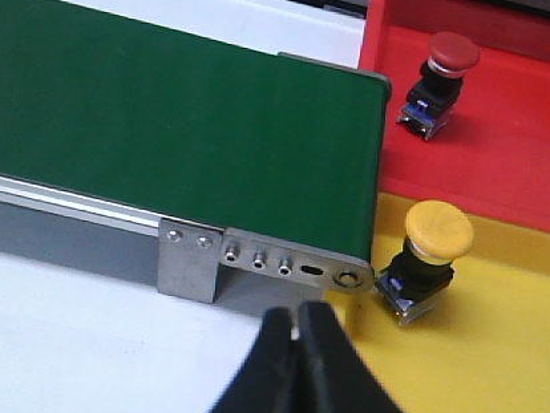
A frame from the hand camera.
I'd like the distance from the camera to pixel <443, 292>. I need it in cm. 38.6 cm.
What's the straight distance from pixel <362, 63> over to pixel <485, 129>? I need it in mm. 114 mm.
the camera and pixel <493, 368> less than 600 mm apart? Yes.
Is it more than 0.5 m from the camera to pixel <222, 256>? No.
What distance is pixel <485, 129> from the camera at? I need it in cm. 51.9 cm.
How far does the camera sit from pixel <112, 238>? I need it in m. 0.406 m.
